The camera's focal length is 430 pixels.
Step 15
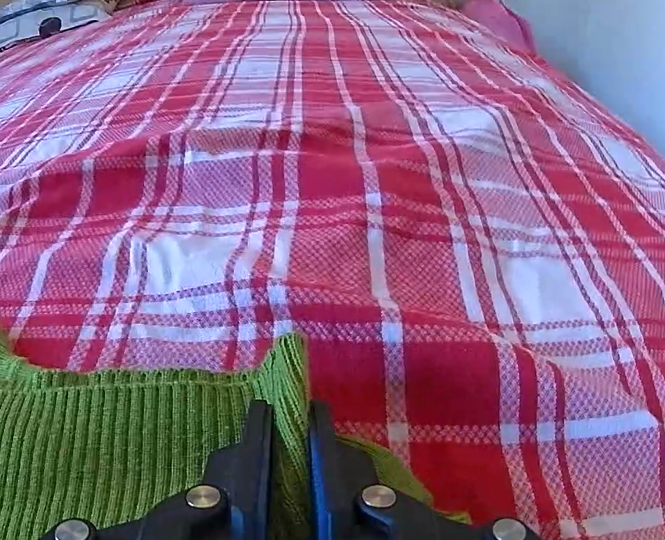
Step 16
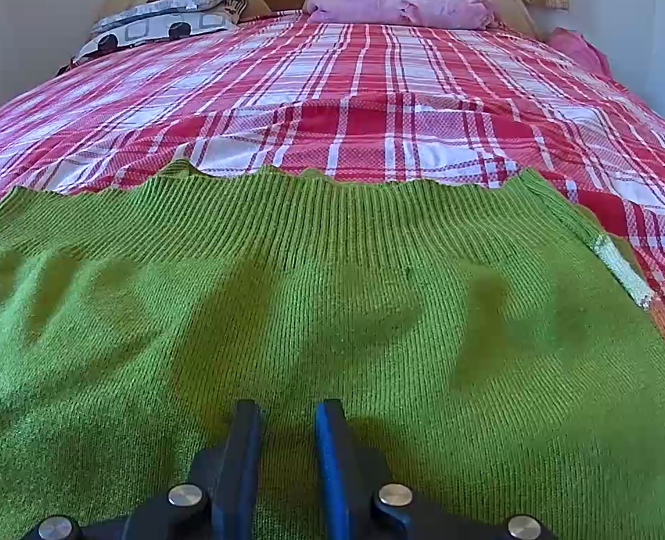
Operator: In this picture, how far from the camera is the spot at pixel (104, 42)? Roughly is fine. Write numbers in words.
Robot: One thousand one hundred ninety-five millimetres
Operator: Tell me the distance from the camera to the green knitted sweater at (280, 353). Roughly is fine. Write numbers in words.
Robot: One hundred thirty-five millimetres
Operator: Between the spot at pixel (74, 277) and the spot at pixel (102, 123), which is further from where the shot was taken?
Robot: The spot at pixel (102, 123)
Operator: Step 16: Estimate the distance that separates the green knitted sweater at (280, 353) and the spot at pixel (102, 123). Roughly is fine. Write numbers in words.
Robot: Four hundred fifty-eight millimetres
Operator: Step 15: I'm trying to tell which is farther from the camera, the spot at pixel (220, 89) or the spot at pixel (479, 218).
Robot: The spot at pixel (220, 89)
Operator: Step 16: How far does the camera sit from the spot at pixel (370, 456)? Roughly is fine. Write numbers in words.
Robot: Ninety millimetres
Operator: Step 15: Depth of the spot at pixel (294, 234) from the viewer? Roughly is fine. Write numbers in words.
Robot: One hundred eighty-nine millimetres
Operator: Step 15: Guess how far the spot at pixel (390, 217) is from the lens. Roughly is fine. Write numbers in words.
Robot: Two hundred millimetres
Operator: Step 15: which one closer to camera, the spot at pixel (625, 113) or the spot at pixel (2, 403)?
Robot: The spot at pixel (2, 403)
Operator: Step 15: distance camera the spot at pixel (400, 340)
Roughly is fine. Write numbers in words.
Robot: One hundred forty-six millimetres
